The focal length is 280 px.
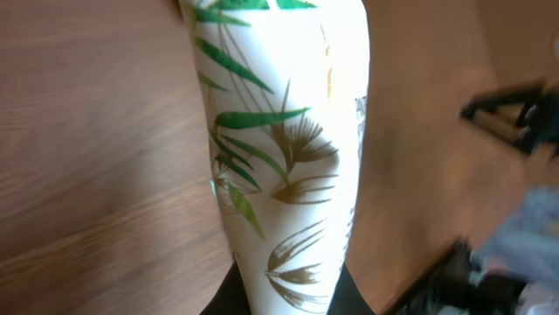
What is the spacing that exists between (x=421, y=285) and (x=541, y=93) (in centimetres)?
42.1

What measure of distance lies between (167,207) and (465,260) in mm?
658

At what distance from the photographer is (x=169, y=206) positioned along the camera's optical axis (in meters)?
0.360

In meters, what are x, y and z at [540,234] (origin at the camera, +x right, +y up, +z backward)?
(0.796, -0.232, -0.861)

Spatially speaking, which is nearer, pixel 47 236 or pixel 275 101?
pixel 275 101

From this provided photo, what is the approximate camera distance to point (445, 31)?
0.702 m

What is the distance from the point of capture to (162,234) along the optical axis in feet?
1.160

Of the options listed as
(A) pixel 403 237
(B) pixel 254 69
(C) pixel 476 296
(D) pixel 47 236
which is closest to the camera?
(B) pixel 254 69

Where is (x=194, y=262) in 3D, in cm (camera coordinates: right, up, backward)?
(-11.2, -13.7, -36.9)

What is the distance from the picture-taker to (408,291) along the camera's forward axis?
21.98 inches

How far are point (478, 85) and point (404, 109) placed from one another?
327 millimetres

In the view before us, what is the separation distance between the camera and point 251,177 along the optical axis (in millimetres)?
68

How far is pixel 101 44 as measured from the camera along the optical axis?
339 millimetres

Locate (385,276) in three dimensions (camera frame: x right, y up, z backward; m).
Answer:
(0.199, -0.225, -0.534)

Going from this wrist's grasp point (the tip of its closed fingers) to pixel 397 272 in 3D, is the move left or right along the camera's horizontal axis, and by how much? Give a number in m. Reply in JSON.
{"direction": "right", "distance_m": 0.230}

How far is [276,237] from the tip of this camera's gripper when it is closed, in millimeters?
32

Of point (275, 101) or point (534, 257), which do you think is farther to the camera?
point (534, 257)

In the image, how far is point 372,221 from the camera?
53.0 cm

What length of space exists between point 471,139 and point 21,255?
2.881ft

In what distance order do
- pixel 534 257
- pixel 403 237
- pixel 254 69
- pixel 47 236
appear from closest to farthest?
pixel 254 69 → pixel 47 236 → pixel 403 237 → pixel 534 257

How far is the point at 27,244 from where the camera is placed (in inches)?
11.46

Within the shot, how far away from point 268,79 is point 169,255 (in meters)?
0.353

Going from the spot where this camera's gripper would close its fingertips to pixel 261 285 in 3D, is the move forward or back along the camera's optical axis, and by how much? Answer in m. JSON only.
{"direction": "back", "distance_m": 0.030}

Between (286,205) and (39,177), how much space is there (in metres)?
0.349

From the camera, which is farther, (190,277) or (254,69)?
(190,277)

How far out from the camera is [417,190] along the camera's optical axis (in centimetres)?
59.9

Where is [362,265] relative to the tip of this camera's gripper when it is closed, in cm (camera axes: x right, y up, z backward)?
(14.7, -15.9, -41.2)
